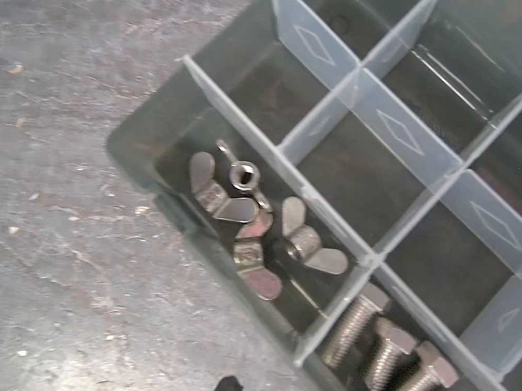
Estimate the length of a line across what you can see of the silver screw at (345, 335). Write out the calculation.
Actual span ~ 5.1 cm
Edges: (324, 363), (380, 290)
Apparent span = sqrt((380 - 324)**2 + (363 - 290)**2) = 92 px
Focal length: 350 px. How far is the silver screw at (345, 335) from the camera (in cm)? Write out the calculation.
Depth = focal length * actual span / apparent span = 350 * 5.1 / 92 = 19.4 cm
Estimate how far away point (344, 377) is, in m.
0.21
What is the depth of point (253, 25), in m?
0.22
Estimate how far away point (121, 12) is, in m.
0.26
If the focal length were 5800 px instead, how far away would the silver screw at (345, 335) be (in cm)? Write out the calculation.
Depth = focal length * actual span / apparent span = 5800 * 5.1 / 92 = 321.5 cm
